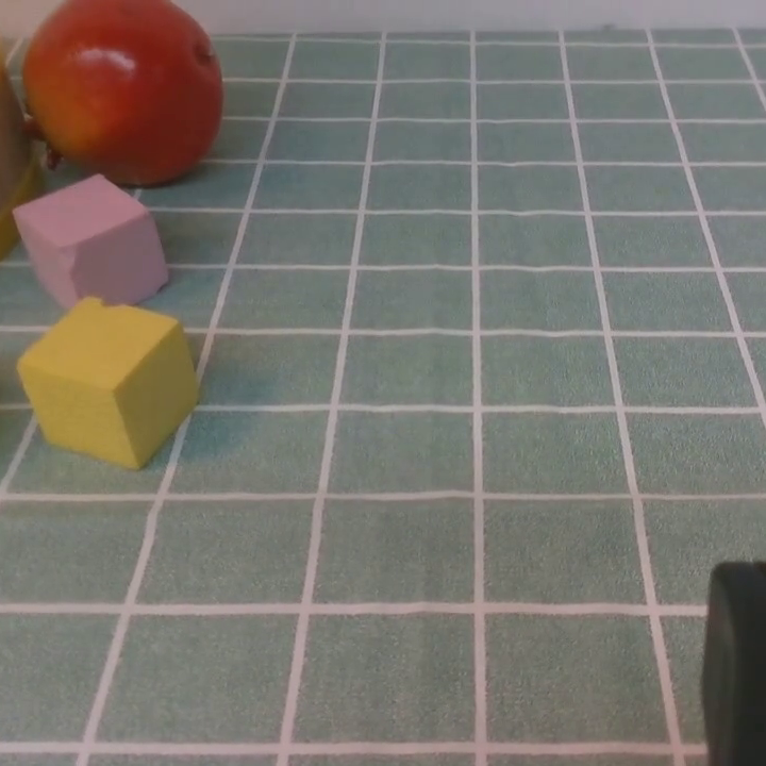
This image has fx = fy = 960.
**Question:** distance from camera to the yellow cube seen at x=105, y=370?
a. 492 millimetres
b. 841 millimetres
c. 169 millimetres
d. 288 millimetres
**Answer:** d

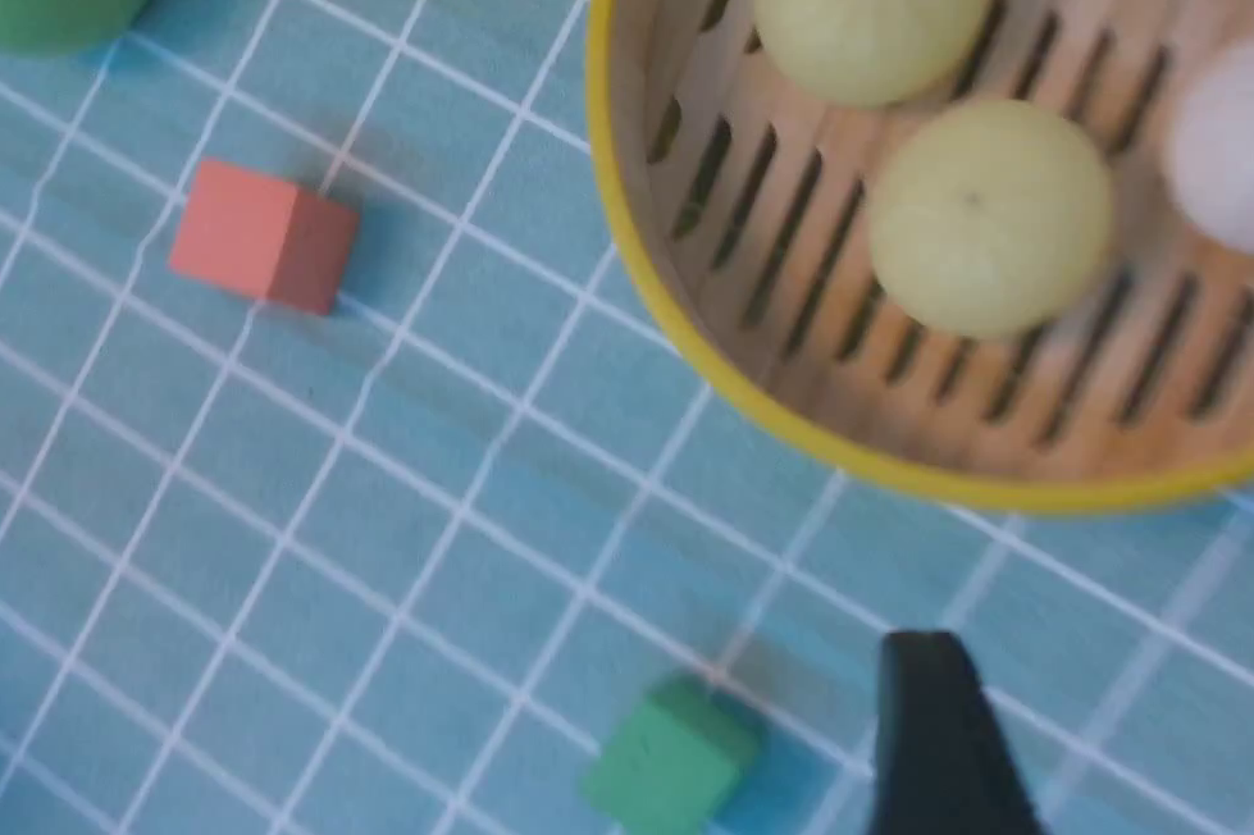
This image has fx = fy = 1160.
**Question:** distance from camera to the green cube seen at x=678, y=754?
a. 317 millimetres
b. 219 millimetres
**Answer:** a

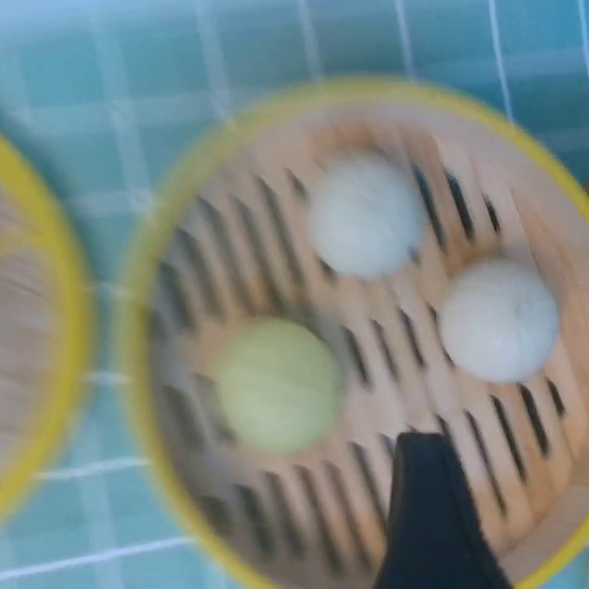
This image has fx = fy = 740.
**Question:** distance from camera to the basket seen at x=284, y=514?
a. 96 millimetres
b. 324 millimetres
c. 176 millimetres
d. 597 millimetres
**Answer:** b

